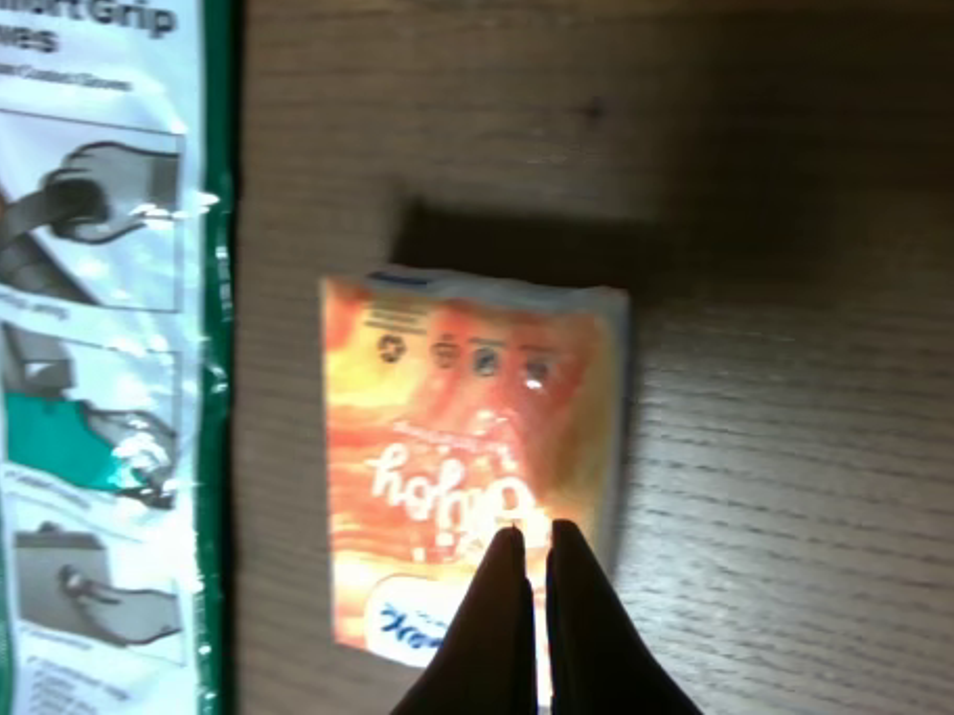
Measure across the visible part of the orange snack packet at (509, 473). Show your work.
Real size ≈ 5.2 cm
Edges: (330, 466), (616, 478)
Size in the image = √((616 − 330)² + (478 − 466)²) = 286 px
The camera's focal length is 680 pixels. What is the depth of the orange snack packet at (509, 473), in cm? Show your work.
Depth = focal length × real size ÷ size in the image = 680 × 5.2 ÷ 286 = 12.4 cm
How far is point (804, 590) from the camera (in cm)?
13.1
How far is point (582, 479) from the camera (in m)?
0.115
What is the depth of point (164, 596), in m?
0.166
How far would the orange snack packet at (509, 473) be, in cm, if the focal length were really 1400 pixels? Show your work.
Depth = focal length × real size ÷ size in the image = 1400 × 5.2 ÷ 286 = 25.5 cm
